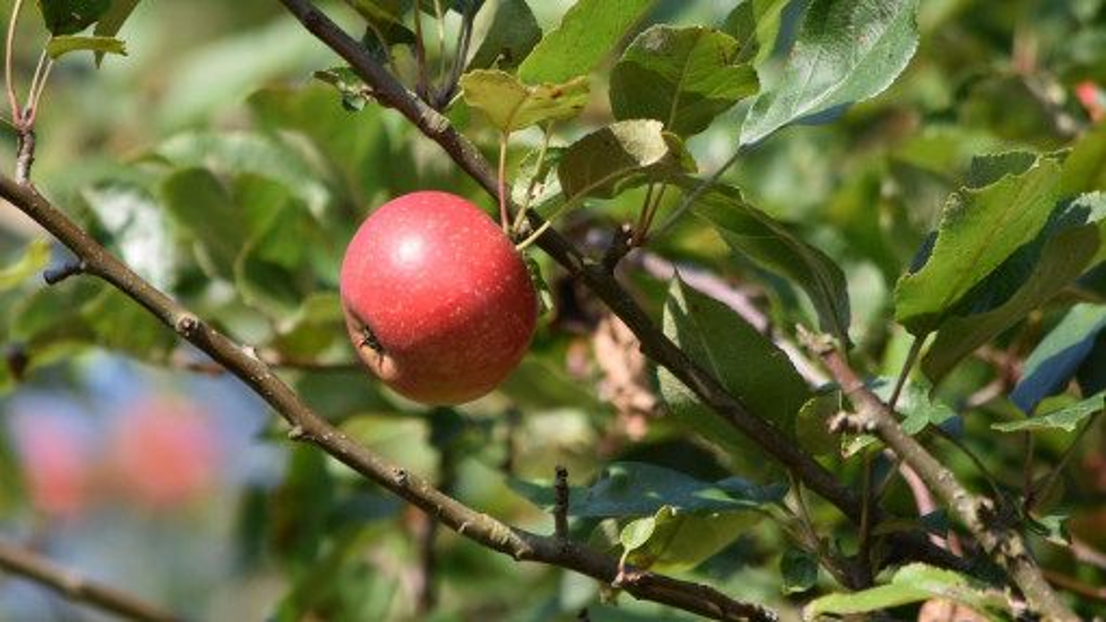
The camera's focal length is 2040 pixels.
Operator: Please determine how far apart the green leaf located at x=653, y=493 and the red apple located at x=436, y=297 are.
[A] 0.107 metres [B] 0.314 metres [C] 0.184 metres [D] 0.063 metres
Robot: A
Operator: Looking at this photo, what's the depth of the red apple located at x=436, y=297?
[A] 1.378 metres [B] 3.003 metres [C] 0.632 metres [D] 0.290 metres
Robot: C
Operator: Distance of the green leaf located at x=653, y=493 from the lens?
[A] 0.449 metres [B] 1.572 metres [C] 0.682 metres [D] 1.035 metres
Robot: C
